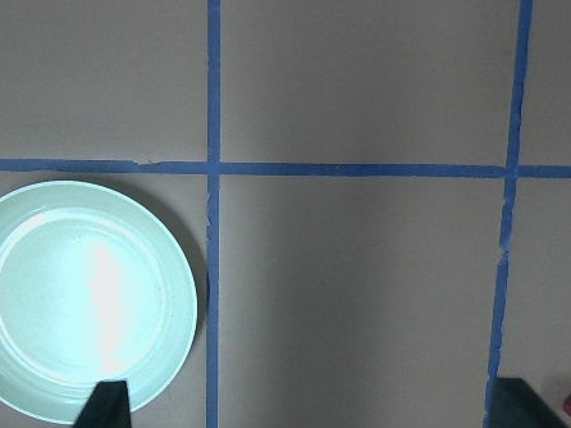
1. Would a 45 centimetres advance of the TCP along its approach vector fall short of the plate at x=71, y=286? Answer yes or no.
No.
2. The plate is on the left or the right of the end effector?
left
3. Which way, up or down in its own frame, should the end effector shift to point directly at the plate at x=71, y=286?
Down.
